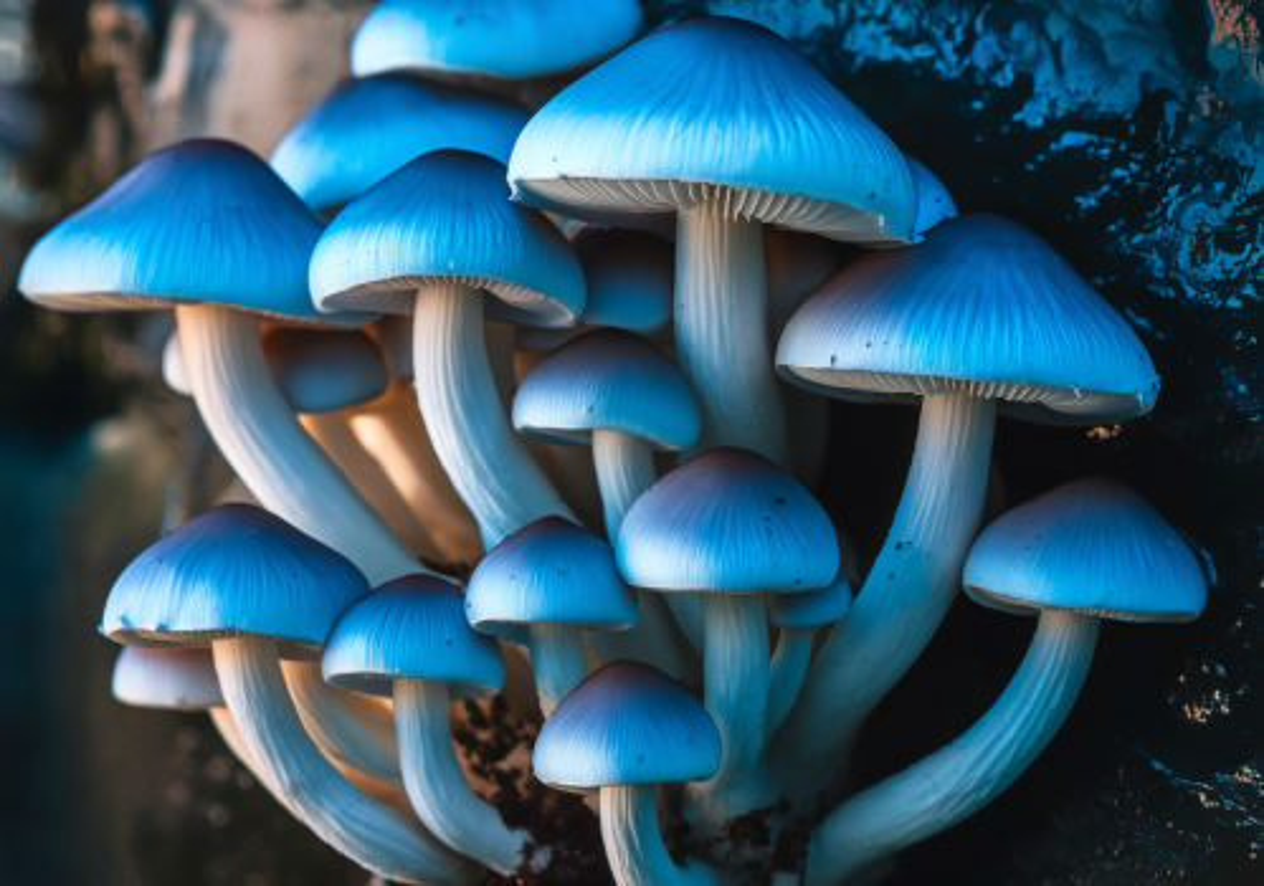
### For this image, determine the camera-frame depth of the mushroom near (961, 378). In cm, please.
20.2 cm

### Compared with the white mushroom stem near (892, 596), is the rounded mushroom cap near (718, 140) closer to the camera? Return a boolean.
true

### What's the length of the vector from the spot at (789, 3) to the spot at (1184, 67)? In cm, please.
6.8 cm

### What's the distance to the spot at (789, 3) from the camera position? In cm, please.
26.1 cm

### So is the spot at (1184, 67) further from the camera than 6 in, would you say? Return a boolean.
true

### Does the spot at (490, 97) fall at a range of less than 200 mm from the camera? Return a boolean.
false

